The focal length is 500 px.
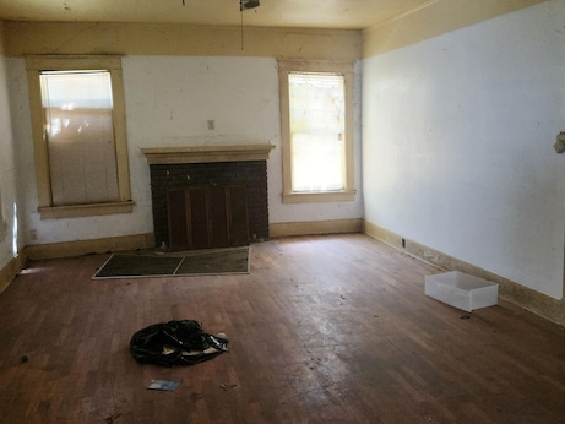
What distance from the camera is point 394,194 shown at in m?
6.32

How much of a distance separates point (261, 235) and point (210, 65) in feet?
7.75

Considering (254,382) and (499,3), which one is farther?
(499,3)

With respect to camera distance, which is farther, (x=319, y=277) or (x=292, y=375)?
(x=319, y=277)

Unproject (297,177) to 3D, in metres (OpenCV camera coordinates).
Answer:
(0.21, -0.50, 7.09)

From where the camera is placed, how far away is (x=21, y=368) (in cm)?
339

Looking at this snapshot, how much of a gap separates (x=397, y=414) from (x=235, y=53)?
5.20 metres

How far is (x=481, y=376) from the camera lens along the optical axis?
304 centimetres

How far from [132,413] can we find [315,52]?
5.39 m

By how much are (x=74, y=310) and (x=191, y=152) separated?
104 inches

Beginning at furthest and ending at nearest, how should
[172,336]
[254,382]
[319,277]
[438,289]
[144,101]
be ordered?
[144,101], [319,277], [438,289], [172,336], [254,382]

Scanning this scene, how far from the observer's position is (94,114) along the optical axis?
627cm

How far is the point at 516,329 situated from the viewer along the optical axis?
371 centimetres

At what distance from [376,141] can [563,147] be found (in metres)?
3.20

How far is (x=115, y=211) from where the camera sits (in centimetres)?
648

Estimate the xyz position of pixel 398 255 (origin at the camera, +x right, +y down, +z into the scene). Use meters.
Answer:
(1.40, 0.52, 5.98)

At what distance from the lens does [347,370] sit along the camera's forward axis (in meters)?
3.18

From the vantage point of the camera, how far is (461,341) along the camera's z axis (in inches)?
140

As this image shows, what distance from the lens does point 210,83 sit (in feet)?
21.6

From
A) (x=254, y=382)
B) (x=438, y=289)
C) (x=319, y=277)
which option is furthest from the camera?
(x=319, y=277)

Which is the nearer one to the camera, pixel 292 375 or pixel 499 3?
pixel 292 375

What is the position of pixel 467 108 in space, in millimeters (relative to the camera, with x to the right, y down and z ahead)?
(1760, -985, 4708)

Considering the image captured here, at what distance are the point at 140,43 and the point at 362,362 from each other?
4907 millimetres
